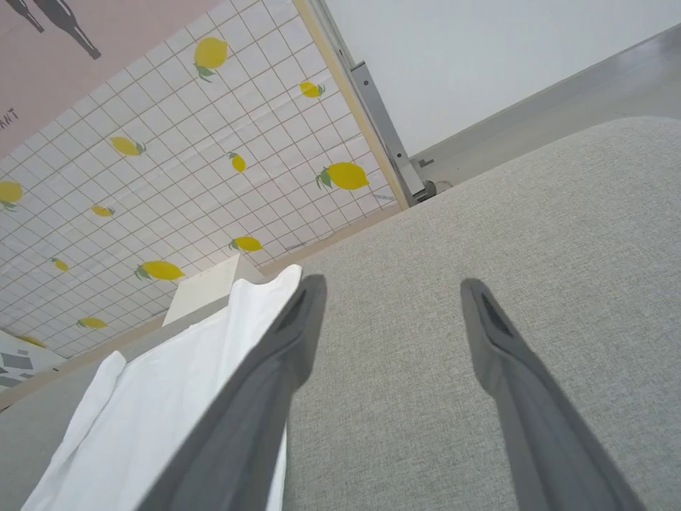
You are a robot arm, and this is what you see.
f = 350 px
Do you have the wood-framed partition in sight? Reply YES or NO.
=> YES
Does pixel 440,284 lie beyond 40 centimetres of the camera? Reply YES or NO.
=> NO
